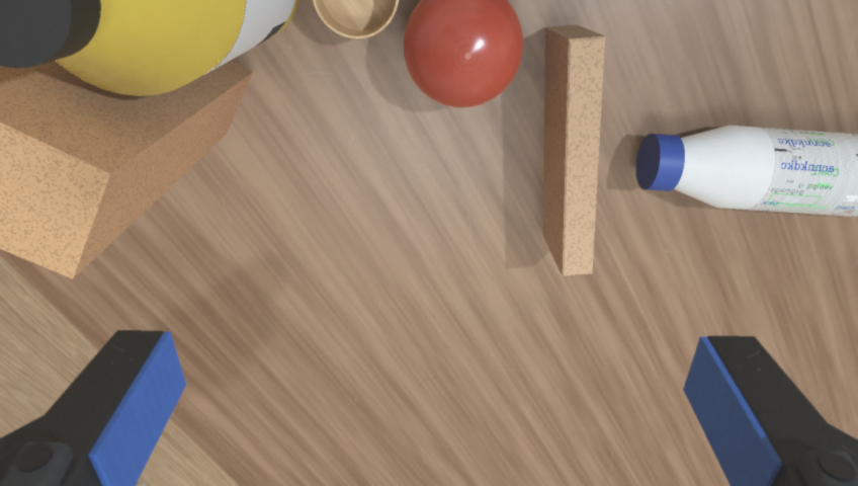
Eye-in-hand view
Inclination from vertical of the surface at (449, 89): 52 deg
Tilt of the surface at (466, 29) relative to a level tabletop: 23 deg
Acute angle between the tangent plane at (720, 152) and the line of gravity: 46 deg
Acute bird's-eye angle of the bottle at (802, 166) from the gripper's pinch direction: 4 deg
